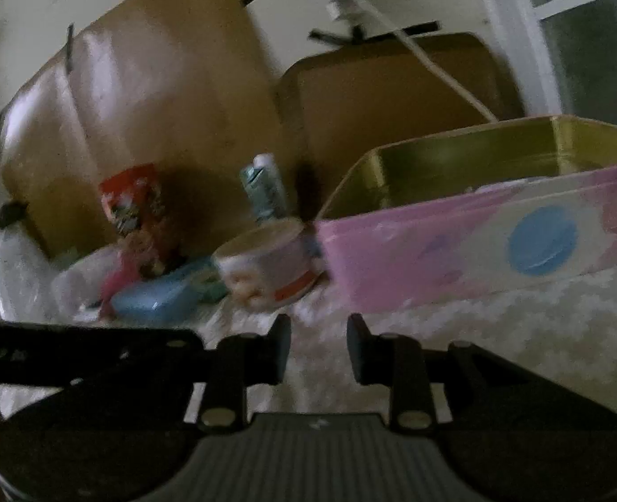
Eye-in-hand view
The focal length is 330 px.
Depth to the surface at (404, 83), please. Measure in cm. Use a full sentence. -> Relative to the camera, the surface at (404, 83) sits at a depth of 43.0 cm.
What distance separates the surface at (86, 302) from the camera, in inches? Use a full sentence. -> The estimated depth of the surface at (86, 302) from the camera is 15.9 in.
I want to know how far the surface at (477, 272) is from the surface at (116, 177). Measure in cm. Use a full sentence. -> A string stretched from the surface at (477, 272) to the surface at (116, 177) would measure 51.2 cm.
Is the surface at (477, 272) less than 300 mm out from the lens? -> yes
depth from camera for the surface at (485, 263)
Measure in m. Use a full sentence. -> The distance from the camera to the surface at (485, 263) is 0.177 m.
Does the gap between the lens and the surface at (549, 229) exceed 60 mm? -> yes
